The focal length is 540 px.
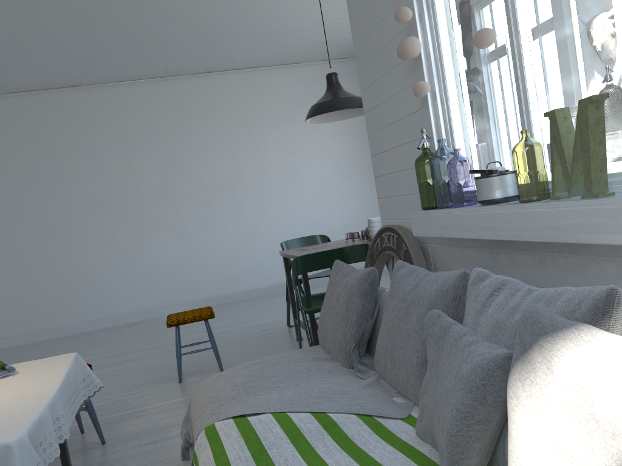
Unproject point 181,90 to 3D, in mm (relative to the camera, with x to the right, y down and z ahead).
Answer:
(-2038, -2402, 8464)

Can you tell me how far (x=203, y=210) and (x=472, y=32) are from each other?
6648 millimetres

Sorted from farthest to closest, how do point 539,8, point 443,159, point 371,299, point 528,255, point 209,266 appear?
1. point 209,266
2. point 443,159
3. point 371,299
4. point 528,255
5. point 539,8

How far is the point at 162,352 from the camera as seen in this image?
5.99 metres

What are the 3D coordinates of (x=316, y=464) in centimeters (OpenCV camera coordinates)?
(2, 70, 169)

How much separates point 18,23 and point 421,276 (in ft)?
17.5

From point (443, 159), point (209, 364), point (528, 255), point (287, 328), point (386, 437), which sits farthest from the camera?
point (443, 159)

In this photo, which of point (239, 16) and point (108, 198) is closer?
point (239, 16)

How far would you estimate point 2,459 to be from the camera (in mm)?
1871

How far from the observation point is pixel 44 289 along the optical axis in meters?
8.07

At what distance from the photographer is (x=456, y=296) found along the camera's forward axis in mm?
1944

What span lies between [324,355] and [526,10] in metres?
1.85

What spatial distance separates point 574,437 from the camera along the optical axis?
110 centimetres

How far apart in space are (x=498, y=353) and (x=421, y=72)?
5.98ft

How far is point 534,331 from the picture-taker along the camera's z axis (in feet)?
4.09

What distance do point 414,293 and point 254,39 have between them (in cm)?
602

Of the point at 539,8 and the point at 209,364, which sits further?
the point at 209,364

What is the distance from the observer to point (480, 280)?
5.83 ft

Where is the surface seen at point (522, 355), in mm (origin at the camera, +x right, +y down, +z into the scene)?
(490, 263, 1250)

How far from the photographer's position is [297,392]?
235 centimetres

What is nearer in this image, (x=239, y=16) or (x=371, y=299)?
(x=371, y=299)

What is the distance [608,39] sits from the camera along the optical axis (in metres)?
1.72

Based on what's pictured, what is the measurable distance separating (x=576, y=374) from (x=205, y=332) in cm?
593
